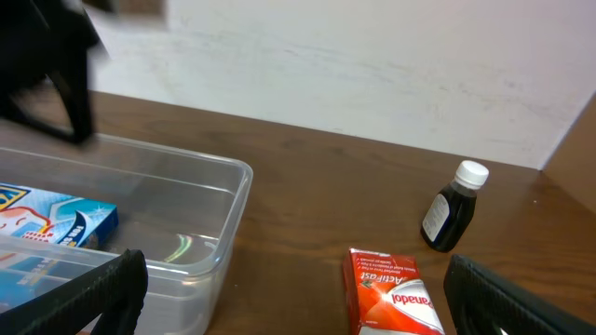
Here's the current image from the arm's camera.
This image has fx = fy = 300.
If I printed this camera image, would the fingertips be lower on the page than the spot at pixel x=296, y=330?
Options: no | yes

no

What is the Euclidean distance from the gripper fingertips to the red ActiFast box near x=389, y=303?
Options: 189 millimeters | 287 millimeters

189 millimeters

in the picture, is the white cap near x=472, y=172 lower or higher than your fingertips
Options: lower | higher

higher

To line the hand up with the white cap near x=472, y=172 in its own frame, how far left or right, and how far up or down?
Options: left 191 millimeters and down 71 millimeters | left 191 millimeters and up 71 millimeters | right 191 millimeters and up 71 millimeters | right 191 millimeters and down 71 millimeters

right 191 millimeters and down 71 millimeters

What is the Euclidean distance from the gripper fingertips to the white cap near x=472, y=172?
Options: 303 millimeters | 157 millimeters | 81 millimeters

303 millimeters

